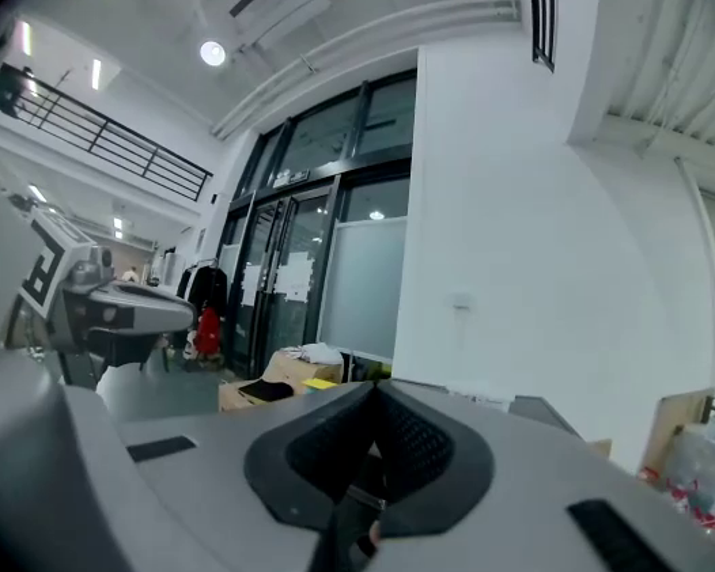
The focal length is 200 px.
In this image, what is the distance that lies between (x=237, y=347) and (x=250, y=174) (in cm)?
316.5

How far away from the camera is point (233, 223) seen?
11.148ft

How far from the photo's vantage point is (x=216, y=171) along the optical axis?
12.355ft

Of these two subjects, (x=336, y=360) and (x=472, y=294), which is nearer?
(x=472, y=294)

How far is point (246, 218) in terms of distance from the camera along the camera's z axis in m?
2.888

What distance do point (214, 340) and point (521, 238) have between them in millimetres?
3264

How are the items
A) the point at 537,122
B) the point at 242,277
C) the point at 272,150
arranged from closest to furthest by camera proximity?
the point at 537,122 < the point at 242,277 < the point at 272,150

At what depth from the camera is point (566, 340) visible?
72.7 centimetres

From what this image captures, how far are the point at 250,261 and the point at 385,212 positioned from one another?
6.509 feet

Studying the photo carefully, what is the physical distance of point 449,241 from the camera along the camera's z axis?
1.150 m

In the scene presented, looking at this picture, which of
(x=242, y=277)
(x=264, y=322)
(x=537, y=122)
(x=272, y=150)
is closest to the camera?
(x=537, y=122)

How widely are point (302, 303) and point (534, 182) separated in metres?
2.173

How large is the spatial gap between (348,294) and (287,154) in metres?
2.840

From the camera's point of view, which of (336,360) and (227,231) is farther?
(227,231)

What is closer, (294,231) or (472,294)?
(472,294)

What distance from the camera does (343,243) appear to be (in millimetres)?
1994

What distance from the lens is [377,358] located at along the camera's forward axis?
5.310ft

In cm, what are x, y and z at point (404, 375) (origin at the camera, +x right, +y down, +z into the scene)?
(27.3, 54.2, 114.7)

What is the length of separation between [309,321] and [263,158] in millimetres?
3501

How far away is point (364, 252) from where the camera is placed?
6.077ft

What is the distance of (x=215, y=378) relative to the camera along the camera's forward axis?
2135 mm

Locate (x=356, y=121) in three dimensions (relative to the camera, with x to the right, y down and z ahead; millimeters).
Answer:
(-60, -2161, 2253)

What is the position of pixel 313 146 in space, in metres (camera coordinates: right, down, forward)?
(-0.713, -2.108, 2.725)
